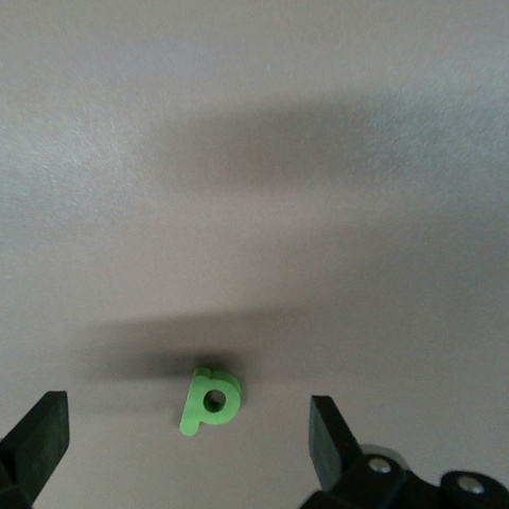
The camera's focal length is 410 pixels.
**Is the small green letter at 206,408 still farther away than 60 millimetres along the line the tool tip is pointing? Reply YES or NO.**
NO

